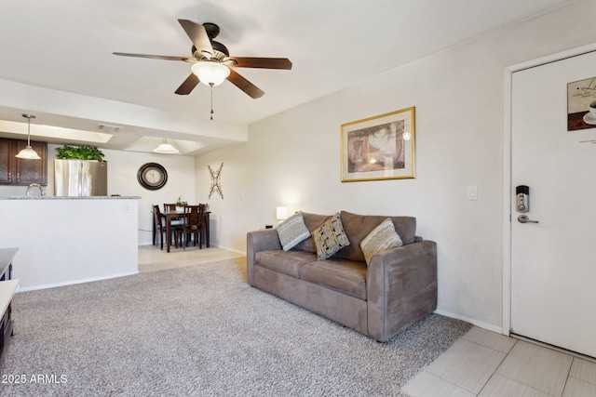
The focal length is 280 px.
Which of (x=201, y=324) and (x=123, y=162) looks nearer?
(x=201, y=324)

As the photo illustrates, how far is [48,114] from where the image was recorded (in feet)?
11.6

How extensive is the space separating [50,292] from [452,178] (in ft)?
14.6

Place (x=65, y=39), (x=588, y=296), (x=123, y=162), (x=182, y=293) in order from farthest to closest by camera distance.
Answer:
(x=123, y=162) > (x=182, y=293) > (x=65, y=39) > (x=588, y=296)

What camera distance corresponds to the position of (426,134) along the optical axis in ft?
8.92

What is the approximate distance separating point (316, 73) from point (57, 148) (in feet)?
18.6

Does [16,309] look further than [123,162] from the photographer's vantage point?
No

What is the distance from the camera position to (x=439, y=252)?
2627mm

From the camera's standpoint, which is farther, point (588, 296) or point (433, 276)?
point (433, 276)

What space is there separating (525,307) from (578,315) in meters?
0.29

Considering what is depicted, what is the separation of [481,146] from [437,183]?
0.48 meters

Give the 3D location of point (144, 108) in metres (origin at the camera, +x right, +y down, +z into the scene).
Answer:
(-2.29, -1.35, 4.19)

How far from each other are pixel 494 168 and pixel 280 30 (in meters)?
2.07

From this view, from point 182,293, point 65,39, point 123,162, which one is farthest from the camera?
point 123,162

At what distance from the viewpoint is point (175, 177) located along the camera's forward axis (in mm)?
7148

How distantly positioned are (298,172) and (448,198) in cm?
214

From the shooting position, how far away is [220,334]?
2.20m

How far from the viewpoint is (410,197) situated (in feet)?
9.33

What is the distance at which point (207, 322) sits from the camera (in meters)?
2.42

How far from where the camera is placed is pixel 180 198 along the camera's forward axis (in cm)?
707

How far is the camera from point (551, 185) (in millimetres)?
2039

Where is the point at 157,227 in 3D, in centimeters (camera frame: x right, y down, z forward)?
(-330, 68, 660)

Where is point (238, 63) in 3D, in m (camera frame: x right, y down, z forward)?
(-0.46, -1.05, 2.17)
